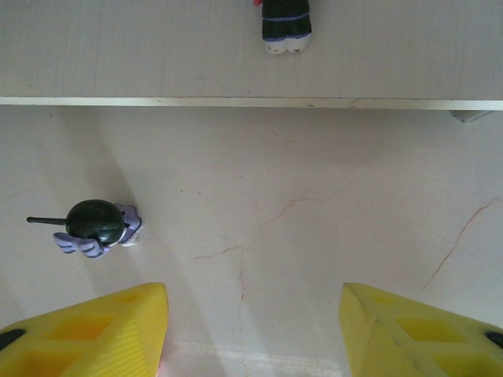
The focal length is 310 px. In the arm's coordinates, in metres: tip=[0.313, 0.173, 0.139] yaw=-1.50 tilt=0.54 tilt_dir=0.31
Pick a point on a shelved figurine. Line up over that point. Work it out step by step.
Shelved figurine: pixel (98, 224)
Going straight down, the gripper lands at: (279, 245)
Offset right in the image ~ -0.110 m
Offset up in the image ~ 0.017 m
Image right, in the arm's axes = (cos(yaw), sin(yaw)) = (cos(-1.50), sin(-1.50)) = (0.071, -0.997)
Image up, in the arm's axes = (-sin(yaw), cos(yaw)) = (0.997, 0.071)
Move = offset right * image right + offset up * image up = -0.110 * (0.071, -0.997) + 0.017 * (0.997, 0.071) = (0.009, 0.111) m
New position = tip + move = (0.313, 0.173) + (0.009, 0.111) = (0.322, 0.284) m
Length of the move = sqrt(0.009**2 + 0.111**2) = 0.111 m
Lined up to begin with (within 0.02 m)? 0.111 >= 0.02, so no
